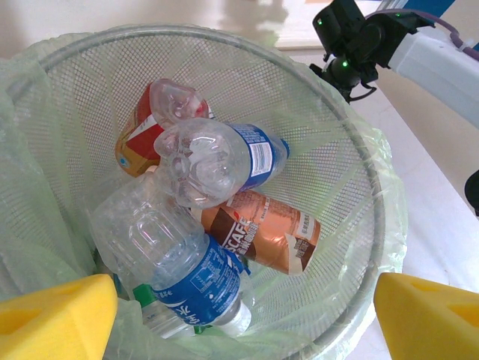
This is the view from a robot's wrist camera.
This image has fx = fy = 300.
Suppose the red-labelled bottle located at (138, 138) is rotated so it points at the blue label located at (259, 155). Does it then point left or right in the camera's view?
Right
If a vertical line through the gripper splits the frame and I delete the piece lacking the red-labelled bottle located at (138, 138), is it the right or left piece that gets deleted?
Right
